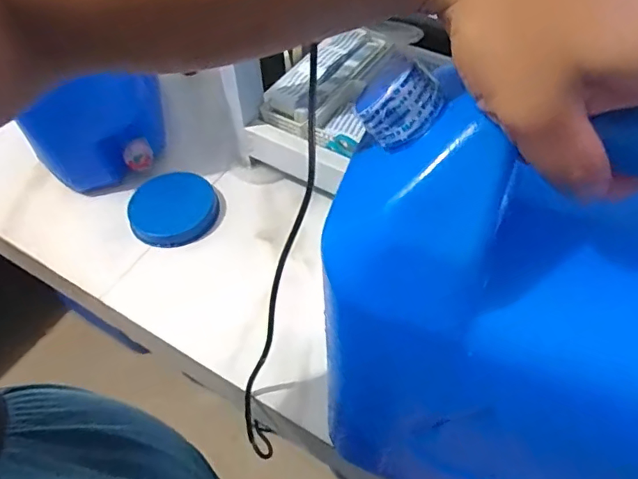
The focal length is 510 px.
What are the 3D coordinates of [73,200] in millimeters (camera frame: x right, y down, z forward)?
(-362, -57, 747)

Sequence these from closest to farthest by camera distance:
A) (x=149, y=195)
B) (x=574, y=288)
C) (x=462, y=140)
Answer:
(x=462, y=140)
(x=574, y=288)
(x=149, y=195)

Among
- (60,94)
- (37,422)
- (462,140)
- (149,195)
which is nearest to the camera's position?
(462,140)

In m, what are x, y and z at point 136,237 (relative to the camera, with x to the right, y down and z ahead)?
(-0.247, -0.002, 0.685)

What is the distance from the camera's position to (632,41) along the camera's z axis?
0.17 meters

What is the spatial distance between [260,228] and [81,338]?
39.74 inches

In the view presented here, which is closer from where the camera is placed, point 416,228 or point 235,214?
point 416,228

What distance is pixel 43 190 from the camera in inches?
29.90

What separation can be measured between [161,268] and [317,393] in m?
0.27

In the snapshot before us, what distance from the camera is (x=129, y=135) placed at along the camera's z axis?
0.70 meters

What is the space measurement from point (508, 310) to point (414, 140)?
92mm

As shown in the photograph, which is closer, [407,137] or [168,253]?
[407,137]

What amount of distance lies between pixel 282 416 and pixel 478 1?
46.6 centimetres

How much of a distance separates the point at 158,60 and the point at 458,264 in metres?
0.18

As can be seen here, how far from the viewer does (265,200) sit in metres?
0.73

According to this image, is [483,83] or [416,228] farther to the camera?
[416,228]

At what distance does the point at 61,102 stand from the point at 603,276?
63.4 centimetres

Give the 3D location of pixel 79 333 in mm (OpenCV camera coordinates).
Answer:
(-696, 273, 1474)

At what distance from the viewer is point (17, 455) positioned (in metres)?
0.29

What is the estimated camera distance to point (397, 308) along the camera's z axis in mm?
239

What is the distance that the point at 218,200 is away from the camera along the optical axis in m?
0.72

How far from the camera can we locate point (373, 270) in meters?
0.24

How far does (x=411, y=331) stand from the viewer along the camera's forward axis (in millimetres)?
246
